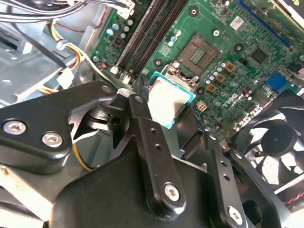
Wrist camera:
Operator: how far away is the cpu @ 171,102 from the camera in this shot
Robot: The z-distance from the camera to the cpu @ 171,102 is 153 millimeters.
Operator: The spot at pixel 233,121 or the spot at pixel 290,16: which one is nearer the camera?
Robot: Of the spot at pixel 290,16 and the spot at pixel 233,121, the one nearer the lens is the spot at pixel 290,16.
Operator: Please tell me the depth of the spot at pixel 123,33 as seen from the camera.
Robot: The z-distance from the camera to the spot at pixel 123,33 is 227 millimeters.
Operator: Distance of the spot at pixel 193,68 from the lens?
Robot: The range from the camera to the spot at pixel 193,68 is 257 millimeters.
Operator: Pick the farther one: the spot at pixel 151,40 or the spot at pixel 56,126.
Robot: Between the spot at pixel 151,40 and the spot at pixel 56,126, the one lying at greater depth is the spot at pixel 151,40.
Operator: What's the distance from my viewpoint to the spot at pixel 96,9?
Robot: The camera sees the spot at pixel 96,9 at a depth of 235 millimeters.
